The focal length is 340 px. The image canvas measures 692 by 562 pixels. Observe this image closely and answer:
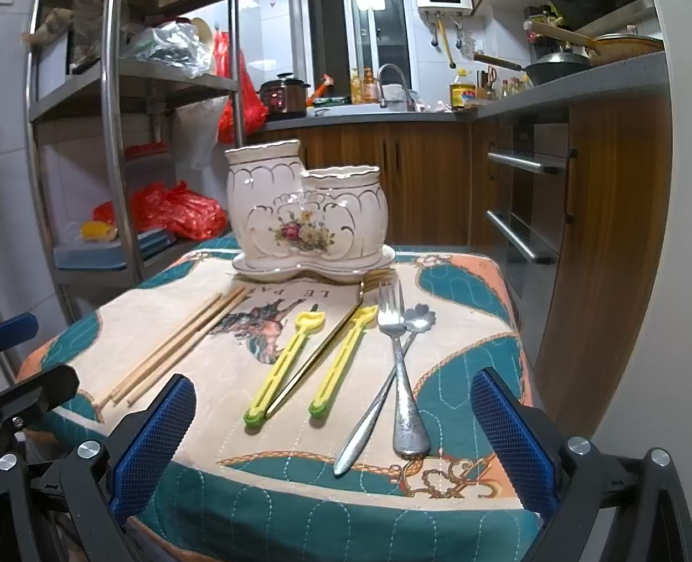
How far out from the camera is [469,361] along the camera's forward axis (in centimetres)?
22.3

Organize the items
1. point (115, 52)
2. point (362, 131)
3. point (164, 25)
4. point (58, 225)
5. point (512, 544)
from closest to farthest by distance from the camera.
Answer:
point (512, 544)
point (115, 52)
point (164, 25)
point (58, 225)
point (362, 131)

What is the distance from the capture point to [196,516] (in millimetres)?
129

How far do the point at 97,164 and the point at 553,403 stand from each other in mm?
1361

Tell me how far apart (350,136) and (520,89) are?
1.012 m

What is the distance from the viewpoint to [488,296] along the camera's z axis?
1.026 ft

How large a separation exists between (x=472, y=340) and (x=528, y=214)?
72.9 centimetres

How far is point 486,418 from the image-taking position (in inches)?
3.88

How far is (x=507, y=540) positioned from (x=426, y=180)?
1.680 m

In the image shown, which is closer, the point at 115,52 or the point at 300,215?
the point at 300,215

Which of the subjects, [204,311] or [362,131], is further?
[362,131]

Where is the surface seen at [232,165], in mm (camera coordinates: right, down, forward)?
(-118, -122, 329)

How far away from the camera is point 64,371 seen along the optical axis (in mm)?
110

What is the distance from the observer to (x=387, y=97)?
6.216 ft

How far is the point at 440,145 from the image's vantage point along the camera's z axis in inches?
60.85

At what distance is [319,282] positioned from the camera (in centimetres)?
37.1

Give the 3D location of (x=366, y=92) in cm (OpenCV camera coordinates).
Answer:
(14.3, -125.4, 201.8)

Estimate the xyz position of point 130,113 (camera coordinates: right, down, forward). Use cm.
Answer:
(-71.7, -56.4, 87.4)

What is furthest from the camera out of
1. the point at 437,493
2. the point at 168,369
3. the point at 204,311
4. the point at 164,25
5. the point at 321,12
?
the point at 321,12

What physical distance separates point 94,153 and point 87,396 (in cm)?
91.9

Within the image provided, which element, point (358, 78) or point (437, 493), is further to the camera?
point (358, 78)

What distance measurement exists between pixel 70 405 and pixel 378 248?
32.3 centimetres

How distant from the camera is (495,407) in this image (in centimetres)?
9.3
